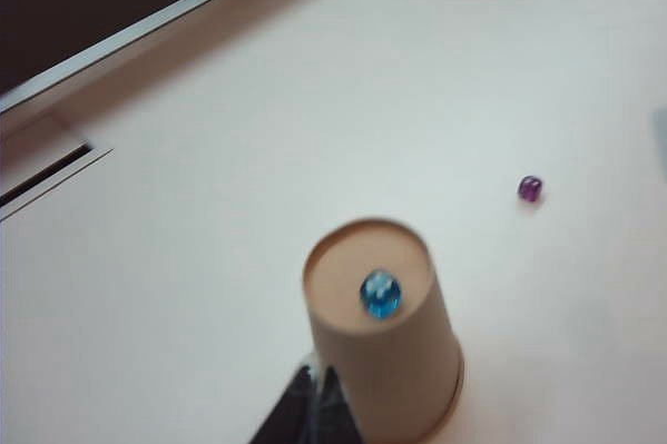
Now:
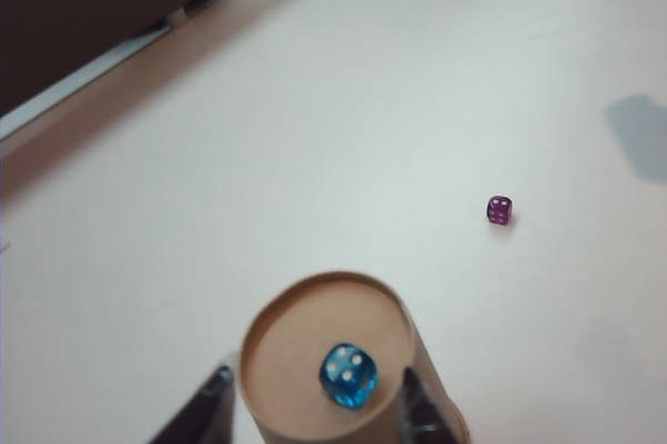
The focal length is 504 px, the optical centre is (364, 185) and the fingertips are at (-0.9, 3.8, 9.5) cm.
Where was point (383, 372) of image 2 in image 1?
[405, 296]
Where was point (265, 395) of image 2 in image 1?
[319, 295]
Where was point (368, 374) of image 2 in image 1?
[394, 295]
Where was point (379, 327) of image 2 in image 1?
[407, 264]
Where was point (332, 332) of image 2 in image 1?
[373, 261]
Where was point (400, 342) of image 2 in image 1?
[421, 277]
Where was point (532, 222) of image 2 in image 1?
[558, 205]
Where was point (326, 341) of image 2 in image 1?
[368, 267]
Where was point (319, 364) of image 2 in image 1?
[361, 281]
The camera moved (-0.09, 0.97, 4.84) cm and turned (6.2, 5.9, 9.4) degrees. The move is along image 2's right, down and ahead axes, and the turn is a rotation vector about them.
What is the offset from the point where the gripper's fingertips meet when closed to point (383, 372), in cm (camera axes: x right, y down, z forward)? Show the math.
Same point in image 1: (405, 296)
Lens distortion: small
With the camera's turn undone = (405, 296) rotated by (-6.2, -5.9, -9.4) degrees = (376, 350)
Parallax in y = 350 - 372 = -22 px
Pixels from centre = 350 - 185 = 165 px
Depth = (focal length * move down - pixels from centre * move ahead) / parallax = (504 * 0.97 - 165 * 4.84) / (-22) = (488.88 - 798.6) / (-22) = -309.72 / (-22) = 14.1 cm
Right of the camera = (x - centre x) * depth / focal length = (383 - 364) * 14.1 / 504 = 0.5 cm
Down from the camera = (y - centre y) * depth / focal length = (372 - 185) * 14.1 / 504 = 5.2 cm
Offset = (right, down, depth) - fingertips = (0.5, 5.2, 14.1) - (-0.9, 3.8, 9.5) = (1.4, 1.4, 4.6) cm
If I closed now, would that point be between the fingertips? no
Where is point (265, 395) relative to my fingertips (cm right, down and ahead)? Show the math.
Same point in image 1: (319, 295)
Lens distortion: small
With the camera's turn undone = (319, 295) rotated by (-6.2, -5.9, -9.4) degrees = (288, 366)
Parallax in y = 366 - 395 = -29 px
Pixels from centre = 366 - 185 = 181 px
Depth = (focal length * move down - pixels from centre * move ahead) / parallax = (504 * 0.97 - 181 * 4.84) / (-29) = (488.88 - 876.04) / (-29) = -387.16 / (-29) = 13.4 cm
Right of the camera = (x - centre x) * depth / focal length = (265 - 364) * 13.4 / 504 = -2.6 cm
Down from the camera = (y - centre y) * depth / focal length = (395 - 185) * 13.4 / 504 = 5.6 cm
Offset = (right, down, depth) - fingertips = (-2.6, 5.6, 13.4) - (-0.9, 3.8, 9.5) = (-1.7, 1.8, 3.9) cm
If I closed now, would that point be between the fingertips? no
